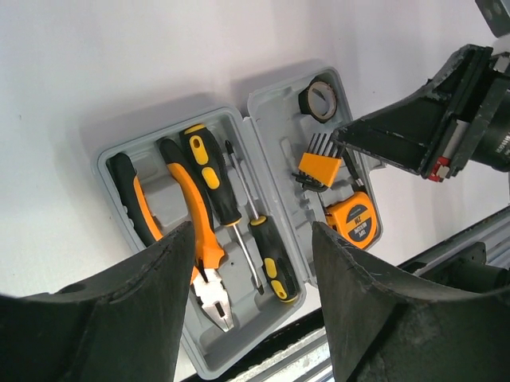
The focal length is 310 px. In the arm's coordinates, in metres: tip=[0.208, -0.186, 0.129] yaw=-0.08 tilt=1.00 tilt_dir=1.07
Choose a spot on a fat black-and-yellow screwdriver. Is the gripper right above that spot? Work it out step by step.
Fat black-and-yellow screwdriver: pixel (279, 270)
Where the gripper would land: (182, 216)
Error right in the image ~ 0.086 m
Error up in the image ~ -0.052 m
Image right, in the arm's axes = (cos(yaw), sin(yaw)) = (cos(-0.08), sin(-0.08)) = (0.997, -0.080)
Image up, in the arm's axes = (-sin(yaw), cos(yaw)) = (0.080, 0.997)
Move = error right * image right + error up * image up = 0.086 * (0.997, -0.080) + (-0.052) * (0.080, 0.997) = (0.082, -0.059) m
Target = tip + move = (0.208, -0.186) + (0.082, -0.059) = (0.290, -0.245) m
Length of the move = sqrt(0.082**2 + (-0.059)**2) = 0.101 m
Lined up (within 0.02 m)? 0.101 >= 0.02, so no
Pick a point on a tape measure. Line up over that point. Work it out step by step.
Tape measure: pixel (353, 218)
Where the gripper would land: (182, 216)
Error right in the image ~ 0.183 m
Error up in the image ~ -0.011 m
Image right, in the arm's axes = (cos(yaw), sin(yaw)) = (cos(-0.08), sin(-0.08)) = (0.997, -0.080)
Image up, in the arm's axes = (-sin(yaw), cos(yaw)) = (0.080, 0.997)
Move = error right * image right + error up * image up = 0.183 * (0.997, -0.080) + (-0.011) * (0.080, 0.997) = (0.182, -0.026) m
Target = tip + move = (0.208, -0.186) + (0.182, -0.026) = (0.390, -0.212) m
Length of the move = sqrt(0.182**2 + (-0.026)**2) = 0.184 m
Already lined up (within 0.02 m)? 0.184 >= 0.02, so no
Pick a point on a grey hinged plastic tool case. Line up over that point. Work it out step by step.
Grey hinged plastic tool case: pixel (269, 139)
Where the gripper would land: (182, 216)
Error right in the image ~ 0.090 m
Error up in the image ~ 0.067 m
Image right, in the arm's axes = (cos(yaw), sin(yaw)) = (cos(-0.08), sin(-0.08)) = (0.997, -0.080)
Image up, in the arm's axes = (-sin(yaw), cos(yaw)) = (0.080, 0.997)
Move = error right * image right + error up * image up = 0.090 * (0.997, -0.080) + 0.067 * (0.080, 0.997) = (0.095, 0.060) m
Target = tip + move = (0.208, -0.186) + (0.095, 0.060) = (0.303, -0.126) m
Length of the move = sqrt(0.095**2 + 0.060**2) = 0.112 m
Already lined up (within 0.02 m)? 0.112 >= 0.02, so no
